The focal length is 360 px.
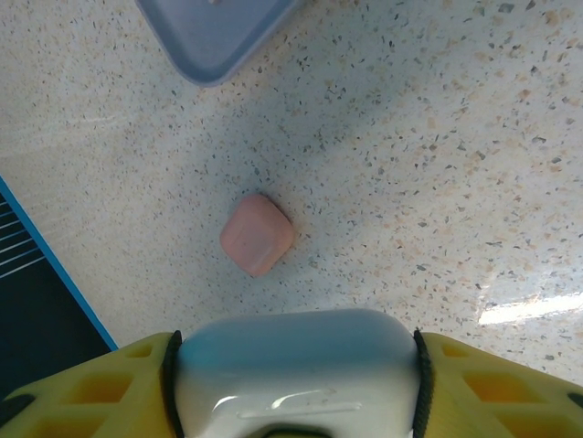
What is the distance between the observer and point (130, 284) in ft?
1.407

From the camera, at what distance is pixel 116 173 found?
0.341 meters

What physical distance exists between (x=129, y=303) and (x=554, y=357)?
0.440 m

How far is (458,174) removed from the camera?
0.544 ft

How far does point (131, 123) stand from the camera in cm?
29.5

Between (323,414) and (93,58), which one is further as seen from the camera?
(93,58)

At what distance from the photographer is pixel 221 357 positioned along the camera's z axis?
0.073 metres

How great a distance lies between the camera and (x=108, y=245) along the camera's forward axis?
0.420 metres

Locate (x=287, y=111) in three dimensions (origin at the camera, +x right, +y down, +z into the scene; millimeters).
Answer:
(-2, -62, 205)

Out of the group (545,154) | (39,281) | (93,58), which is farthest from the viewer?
(39,281)

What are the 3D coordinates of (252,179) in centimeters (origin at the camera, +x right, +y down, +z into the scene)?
(-2.6, -2.7, 24.2)

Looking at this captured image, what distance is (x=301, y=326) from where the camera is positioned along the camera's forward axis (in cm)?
7.8

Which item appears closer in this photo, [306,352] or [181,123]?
[306,352]

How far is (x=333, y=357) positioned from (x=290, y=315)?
0.015 m

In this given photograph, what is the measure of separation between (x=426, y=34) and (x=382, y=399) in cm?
14.5

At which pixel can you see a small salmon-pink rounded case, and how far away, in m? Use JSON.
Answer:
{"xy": [256, 234], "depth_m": 0.231}

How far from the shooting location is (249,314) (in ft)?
1.012

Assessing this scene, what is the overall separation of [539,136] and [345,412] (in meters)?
0.134
